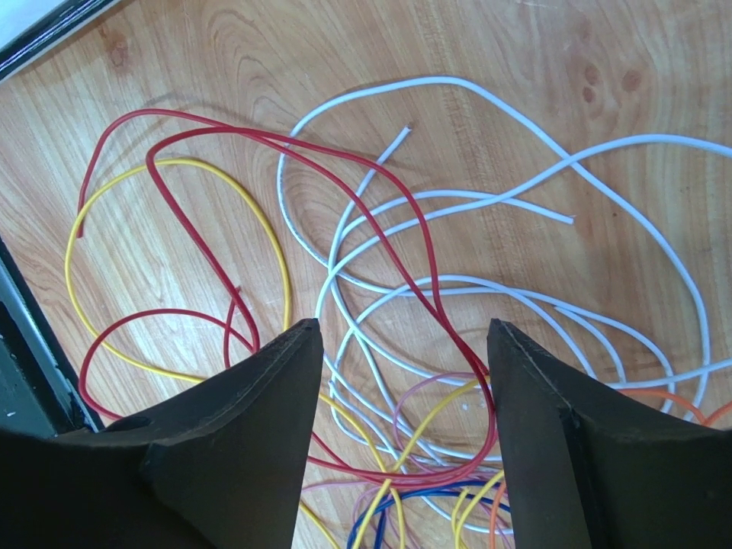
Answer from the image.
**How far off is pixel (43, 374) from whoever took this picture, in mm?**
Looks like 286 mm.

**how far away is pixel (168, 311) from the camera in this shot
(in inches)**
Roughly 8.9 in from the viewpoint.

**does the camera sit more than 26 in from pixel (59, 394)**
no

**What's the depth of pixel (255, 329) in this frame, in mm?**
Somewhere near 209 mm.

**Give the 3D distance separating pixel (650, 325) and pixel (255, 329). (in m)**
It comes to 0.149 m.

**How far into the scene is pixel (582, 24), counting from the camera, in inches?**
Close to 5.0 in.

